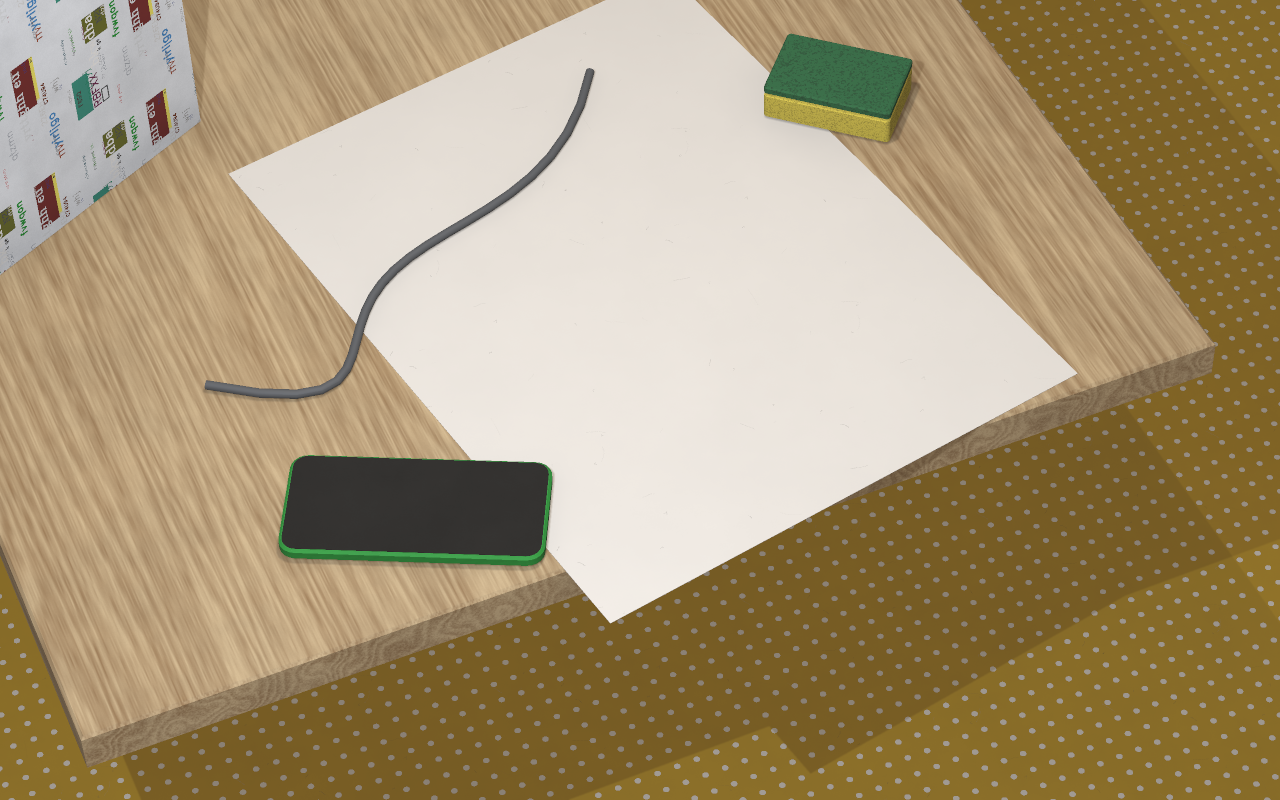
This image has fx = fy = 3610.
Operator: Please tell me how long the sponge at pixel column 838, row 87 is. In feet, please. Leave out the unit.
Robot: 0.3
Operator: I'm curious how long the phone is. In feet, please. Leave out the unit.
Robot: 0.5
Operator: What's the camera's distance to the phone (feet)? Leave out the unit.
Robot: 7.0
Operator: Give me the range from the camera to the sponge at pixel column 838, row 87. In feet, please. Leave out the unit.
Robot: 7.7
